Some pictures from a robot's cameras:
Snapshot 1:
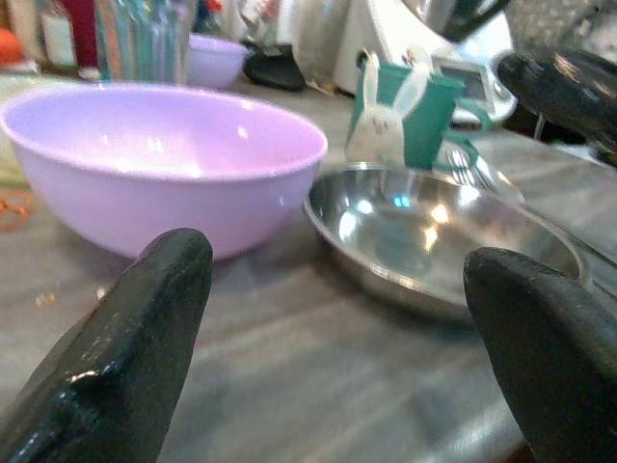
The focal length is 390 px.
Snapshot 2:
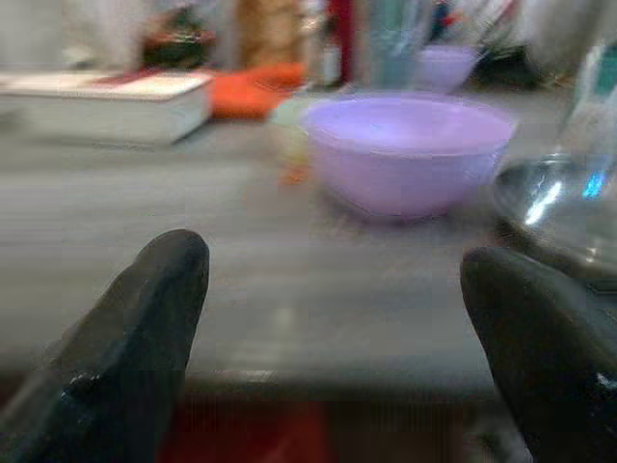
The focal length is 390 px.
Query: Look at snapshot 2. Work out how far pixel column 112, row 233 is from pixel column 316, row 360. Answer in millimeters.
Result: 164
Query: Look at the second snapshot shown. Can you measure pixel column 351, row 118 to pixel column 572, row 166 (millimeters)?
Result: 164
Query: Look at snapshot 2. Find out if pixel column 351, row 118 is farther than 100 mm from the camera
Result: yes
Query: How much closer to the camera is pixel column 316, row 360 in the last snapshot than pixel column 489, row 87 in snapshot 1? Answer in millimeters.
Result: 482
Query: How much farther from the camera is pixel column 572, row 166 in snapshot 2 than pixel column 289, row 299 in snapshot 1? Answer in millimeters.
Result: 98
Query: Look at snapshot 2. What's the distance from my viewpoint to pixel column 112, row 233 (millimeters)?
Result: 250
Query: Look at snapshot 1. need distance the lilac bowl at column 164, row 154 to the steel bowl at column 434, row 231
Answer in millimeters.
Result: 179
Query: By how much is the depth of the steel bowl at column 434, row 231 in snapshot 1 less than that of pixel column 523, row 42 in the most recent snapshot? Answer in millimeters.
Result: 396
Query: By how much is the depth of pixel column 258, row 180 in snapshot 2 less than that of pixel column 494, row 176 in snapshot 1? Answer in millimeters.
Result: 49
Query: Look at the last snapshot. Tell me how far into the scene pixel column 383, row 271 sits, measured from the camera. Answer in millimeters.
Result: 217
